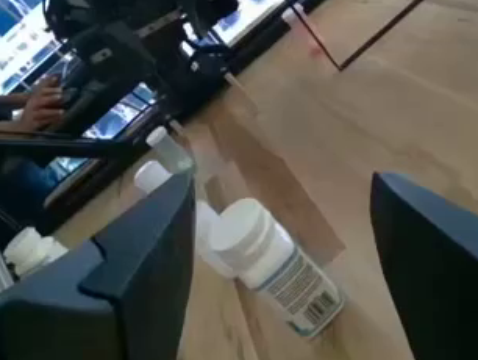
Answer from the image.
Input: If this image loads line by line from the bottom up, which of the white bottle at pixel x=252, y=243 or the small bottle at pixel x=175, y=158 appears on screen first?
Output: the white bottle
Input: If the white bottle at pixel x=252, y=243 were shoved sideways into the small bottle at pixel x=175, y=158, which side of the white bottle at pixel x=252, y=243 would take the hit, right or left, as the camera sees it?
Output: left
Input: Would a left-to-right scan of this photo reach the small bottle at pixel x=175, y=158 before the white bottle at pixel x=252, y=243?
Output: yes
